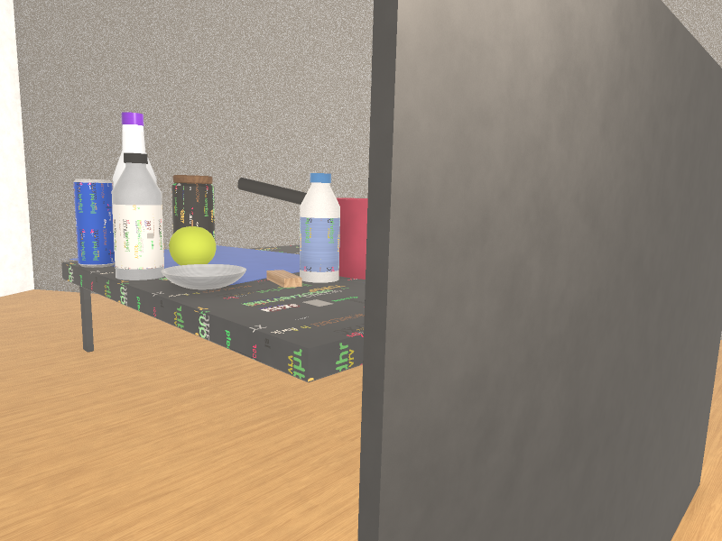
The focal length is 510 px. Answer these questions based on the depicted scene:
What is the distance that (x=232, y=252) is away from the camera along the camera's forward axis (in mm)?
1012

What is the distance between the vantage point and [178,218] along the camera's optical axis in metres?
0.954

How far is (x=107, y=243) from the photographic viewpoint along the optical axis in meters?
0.782

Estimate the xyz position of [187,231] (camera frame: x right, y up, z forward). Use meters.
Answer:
(-0.266, 0.060, 0.775)

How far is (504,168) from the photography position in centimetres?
42.4

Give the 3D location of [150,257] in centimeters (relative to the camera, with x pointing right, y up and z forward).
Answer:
(-28.7, 1.8, 68.9)

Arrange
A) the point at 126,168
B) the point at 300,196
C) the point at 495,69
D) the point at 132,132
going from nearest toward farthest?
the point at 495,69 < the point at 126,168 < the point at 132,132 < the point at 300,196

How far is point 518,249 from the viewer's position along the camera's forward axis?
0.462m

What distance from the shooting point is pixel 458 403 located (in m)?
0.419

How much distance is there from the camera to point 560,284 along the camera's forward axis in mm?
545

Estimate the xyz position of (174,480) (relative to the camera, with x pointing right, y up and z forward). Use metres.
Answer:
(-0.548, -0.617, 1.487)

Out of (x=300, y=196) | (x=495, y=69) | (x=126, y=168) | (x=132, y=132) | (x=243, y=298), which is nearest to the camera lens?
(x=495, y=69)

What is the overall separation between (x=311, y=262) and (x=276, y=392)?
1.563 m

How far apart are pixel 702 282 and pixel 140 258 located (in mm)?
1172

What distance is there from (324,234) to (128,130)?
0.329 m

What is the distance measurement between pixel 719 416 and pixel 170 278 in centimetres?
227.2

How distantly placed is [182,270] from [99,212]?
0.200 m

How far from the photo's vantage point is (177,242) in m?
0.769

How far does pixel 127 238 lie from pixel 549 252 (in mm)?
528

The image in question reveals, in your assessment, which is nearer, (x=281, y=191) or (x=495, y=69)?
(x=495, y=69)

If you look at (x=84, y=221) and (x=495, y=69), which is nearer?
(x=495, y=69)

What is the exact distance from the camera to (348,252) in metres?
0.744

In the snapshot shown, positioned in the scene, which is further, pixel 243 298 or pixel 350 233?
pixel 350 233
